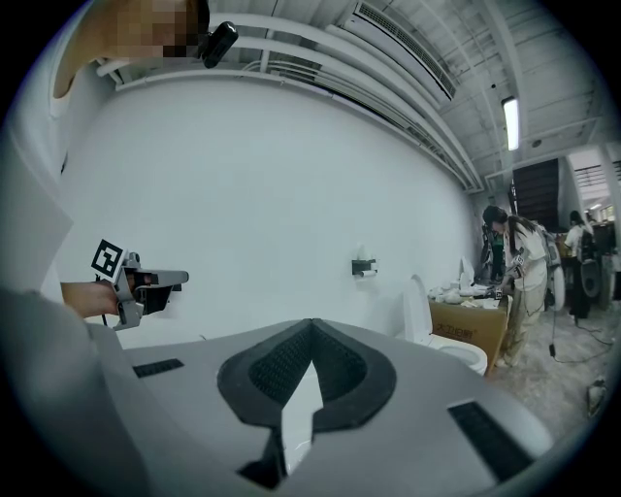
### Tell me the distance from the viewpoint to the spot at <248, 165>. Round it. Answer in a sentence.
From where the picture was taken, the spot at <248, 165> is about 74 centimeters away.

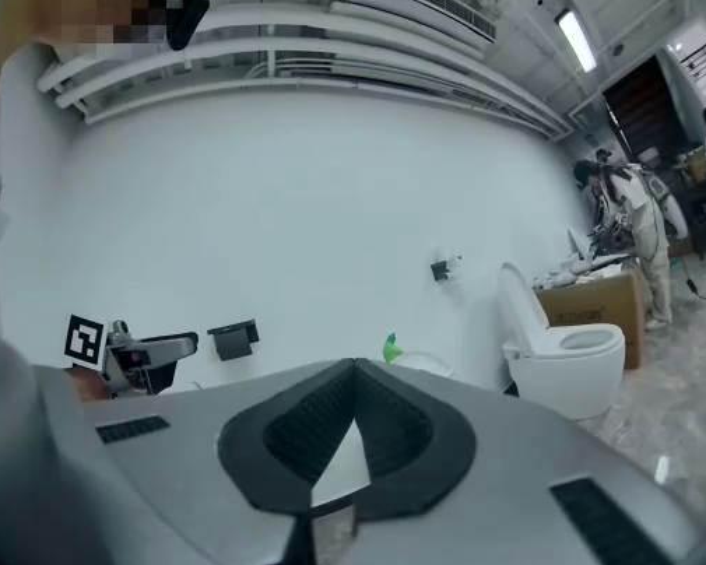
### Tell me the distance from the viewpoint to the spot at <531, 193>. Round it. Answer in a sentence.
From where the picture was taken, the spot at <531, 193> is about 182 centimeters away.

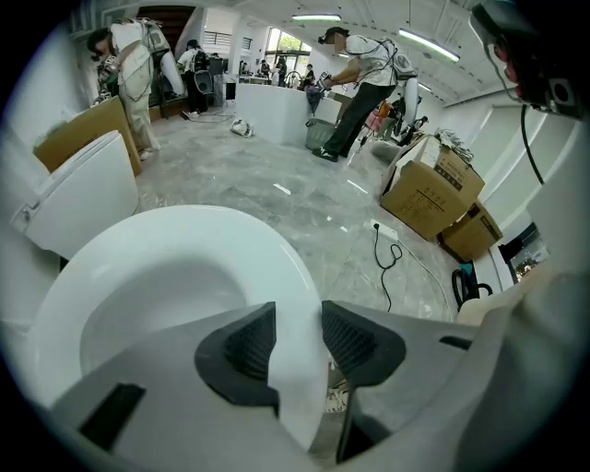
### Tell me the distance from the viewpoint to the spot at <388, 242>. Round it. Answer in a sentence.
From where the picture was taken, the spot at <388, 242> is about 84 centimeters away.

